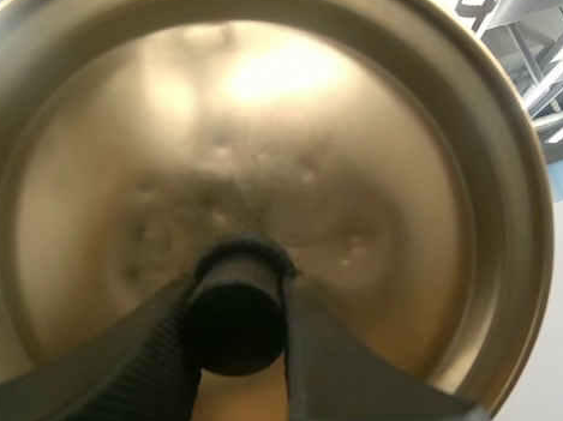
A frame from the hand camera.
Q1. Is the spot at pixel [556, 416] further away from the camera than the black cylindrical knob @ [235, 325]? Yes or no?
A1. Yes.

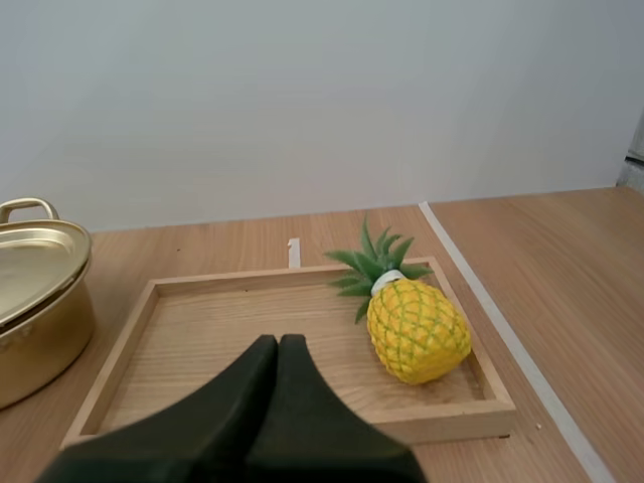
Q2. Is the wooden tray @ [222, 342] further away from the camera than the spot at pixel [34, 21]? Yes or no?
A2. No.

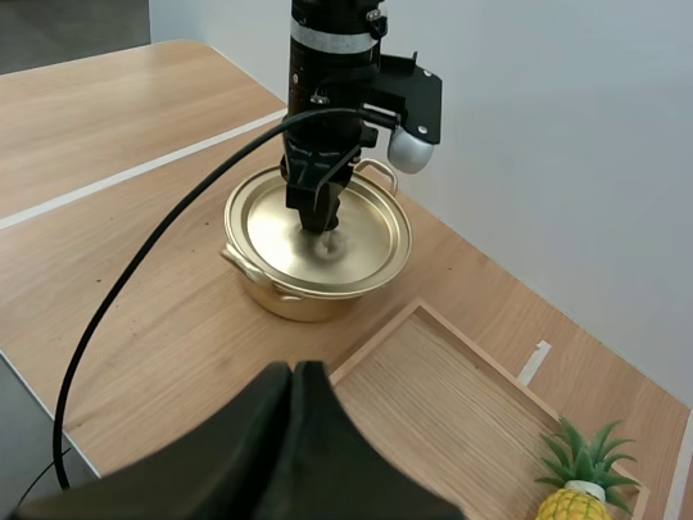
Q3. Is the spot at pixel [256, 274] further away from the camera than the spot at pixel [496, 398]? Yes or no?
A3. No.

